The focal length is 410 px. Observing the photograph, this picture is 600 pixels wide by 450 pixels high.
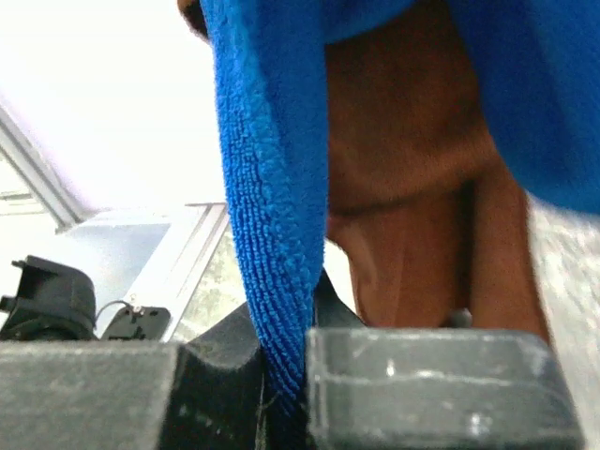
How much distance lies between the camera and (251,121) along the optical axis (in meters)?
0.08

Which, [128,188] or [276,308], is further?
[128,188]

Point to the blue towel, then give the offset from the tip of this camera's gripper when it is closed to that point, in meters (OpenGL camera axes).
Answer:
(275,216), offset (-0.006, 0.020, 0.065)

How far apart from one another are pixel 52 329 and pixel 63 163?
1.321 feet

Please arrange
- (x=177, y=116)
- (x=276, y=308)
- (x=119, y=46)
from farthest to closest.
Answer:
(x=177, y=116)
(x=119, y=46)
(x=276, y=308)

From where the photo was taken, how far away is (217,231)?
565 millimetres

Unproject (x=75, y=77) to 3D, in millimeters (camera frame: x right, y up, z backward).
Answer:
(-283, 186, -521)

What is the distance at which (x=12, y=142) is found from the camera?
1.959 ft

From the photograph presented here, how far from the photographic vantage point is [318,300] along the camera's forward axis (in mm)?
102

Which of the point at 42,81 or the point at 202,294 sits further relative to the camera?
the point at 42,81

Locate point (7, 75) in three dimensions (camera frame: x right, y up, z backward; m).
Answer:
(-0.378, 0.194, -0.539)

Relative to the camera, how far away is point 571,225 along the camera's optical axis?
42.7cm

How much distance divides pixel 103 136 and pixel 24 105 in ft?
0.36

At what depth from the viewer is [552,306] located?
1.192 feet

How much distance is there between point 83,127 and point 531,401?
65.1cm

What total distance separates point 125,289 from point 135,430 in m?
0.54

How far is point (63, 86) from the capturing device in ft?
1.75

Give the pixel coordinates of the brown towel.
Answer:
(411, 187)

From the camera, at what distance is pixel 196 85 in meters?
0.49
